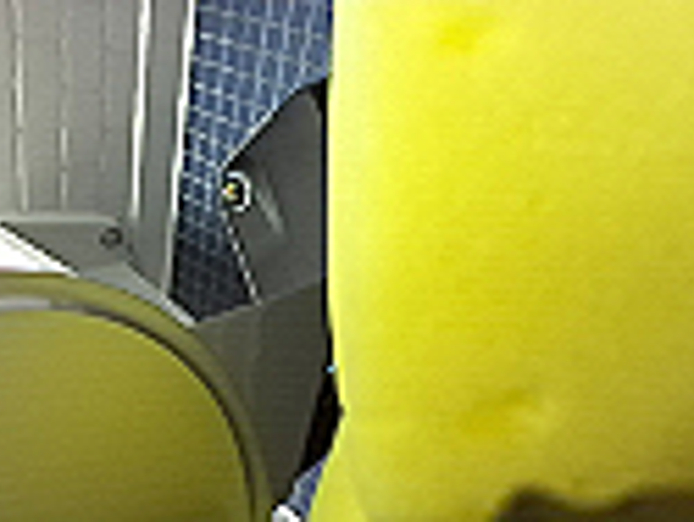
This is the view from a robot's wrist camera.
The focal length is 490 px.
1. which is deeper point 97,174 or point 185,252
The farther one is point 185,252.
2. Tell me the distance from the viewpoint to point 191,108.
Depth: 112.8 centimeters.
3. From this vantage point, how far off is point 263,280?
Around 69.8 centimeters.
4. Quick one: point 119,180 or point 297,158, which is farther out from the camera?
The more distant is point 119,180.
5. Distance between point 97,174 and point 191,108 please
Looks like 25.1 centimeters.
